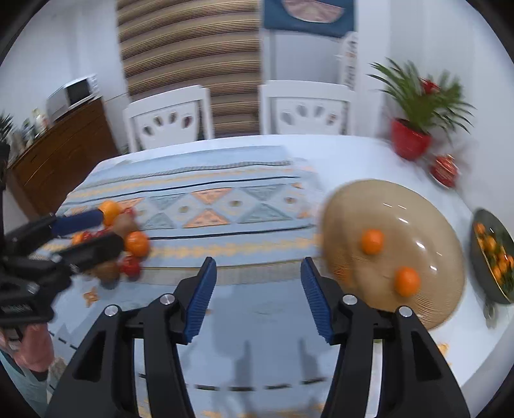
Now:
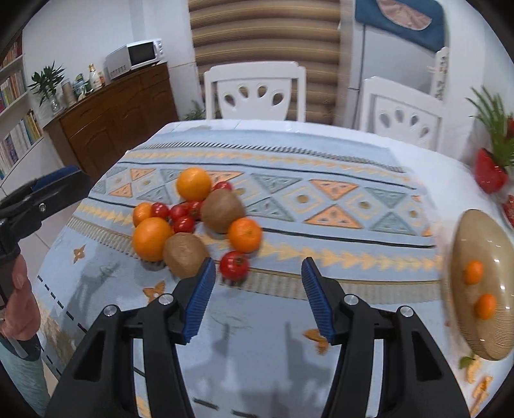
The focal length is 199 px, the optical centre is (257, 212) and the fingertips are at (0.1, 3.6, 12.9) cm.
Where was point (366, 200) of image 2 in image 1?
[237, 199]
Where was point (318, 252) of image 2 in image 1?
[191, 249]
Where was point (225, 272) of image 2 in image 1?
[126, 273]
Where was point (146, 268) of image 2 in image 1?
[84, 280]
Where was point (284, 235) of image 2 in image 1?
[167, 240]
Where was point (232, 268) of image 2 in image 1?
[126, 268]
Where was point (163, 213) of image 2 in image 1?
[89, 238]
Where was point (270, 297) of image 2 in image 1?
[155, 286]
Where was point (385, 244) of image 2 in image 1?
[252, 233]
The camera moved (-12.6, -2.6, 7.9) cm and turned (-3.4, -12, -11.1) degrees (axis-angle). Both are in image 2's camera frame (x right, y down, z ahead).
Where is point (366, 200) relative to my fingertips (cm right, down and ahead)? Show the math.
Match in image 1: (237, 199)
Lens distortion: too large to triangulate
Estimated depth ≈ 28.6 cm
Right of the camera ≈ 17.5 cm
Down from the camera ≈ -2.0 cm
From the fingertips = (right, down, depth) - fingertips = (17.5, -2.0, 28.6) - (0.1, 3.6, 12.9) = (17.4, -5.6, 15.7) cm
Is that point where the fingertips would close? no
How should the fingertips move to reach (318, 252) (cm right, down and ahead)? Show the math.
Match in image 1: (191, 249)
Lens distortion: too large to triangulate
Estimated depth ≈ 23.9 cm
Right of the camera ≈ 7.7 cm
Down from the camera ≈ 5.1 cm
From the fingertips = (right, down, depth) - fingertips = (7.7, 5.1, 23.9) - (0.1, 3.6, 12.9) = (7.6, 1.5, 11.0) cm
Is that point where the fingertips would close? no
